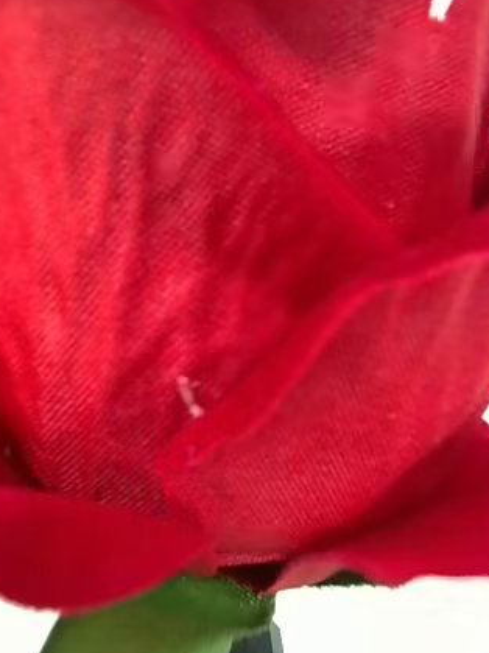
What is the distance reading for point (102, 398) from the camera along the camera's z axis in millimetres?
72

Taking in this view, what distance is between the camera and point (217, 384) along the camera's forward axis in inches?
2.91

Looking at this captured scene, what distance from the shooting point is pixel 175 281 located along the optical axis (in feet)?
0.235

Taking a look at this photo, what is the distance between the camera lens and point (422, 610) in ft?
0.785

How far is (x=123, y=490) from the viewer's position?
0.249ft

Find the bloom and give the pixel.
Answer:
(218, 251)

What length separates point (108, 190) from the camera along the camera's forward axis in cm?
6.8

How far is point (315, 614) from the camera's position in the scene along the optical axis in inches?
9.64
